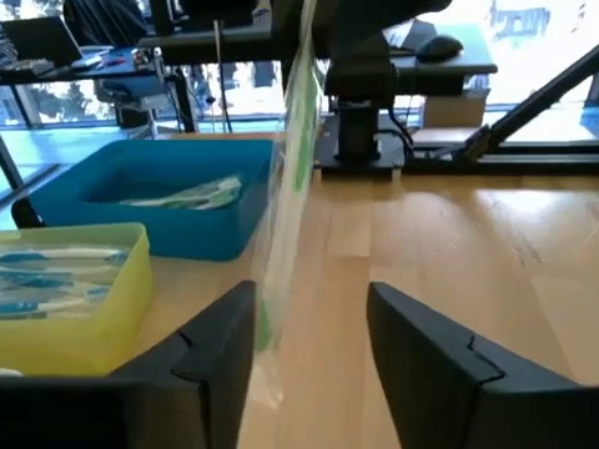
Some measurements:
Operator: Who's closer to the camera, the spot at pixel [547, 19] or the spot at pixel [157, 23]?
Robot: The spot at pixel [157, 23]
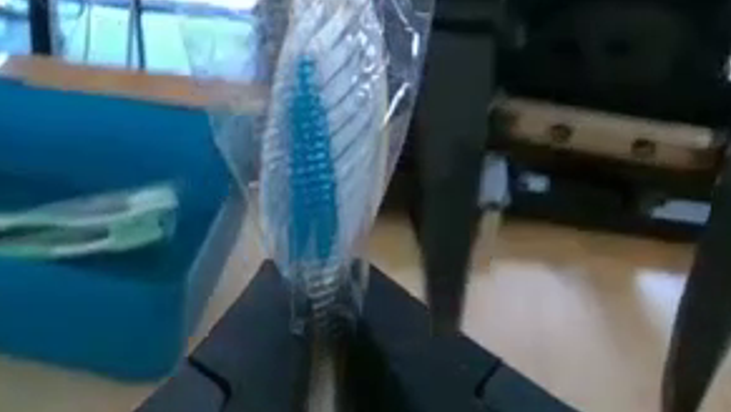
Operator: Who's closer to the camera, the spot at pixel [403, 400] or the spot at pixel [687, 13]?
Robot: The spot at pixel [403, 400]
